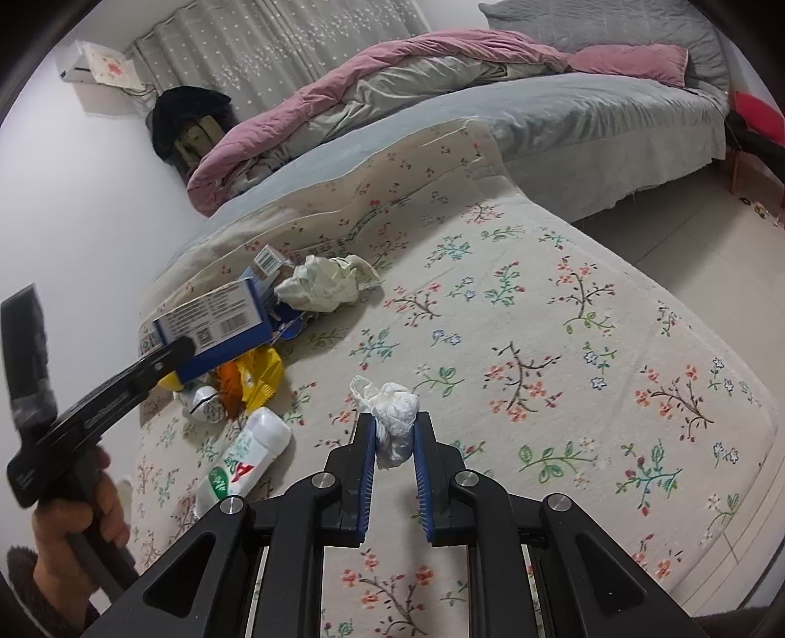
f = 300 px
1. In metres, what is the displacement from the camera's optical center to the white bottle? Use the axes x right, y down, z forward.
(-0.091, 0.064, 0.195)
2. Relative to the camera, what is the 3D location of the white tissue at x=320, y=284? Give three values in metres along the axes x right, y down, z forward.
(-0.063, -0.052, 0.251)
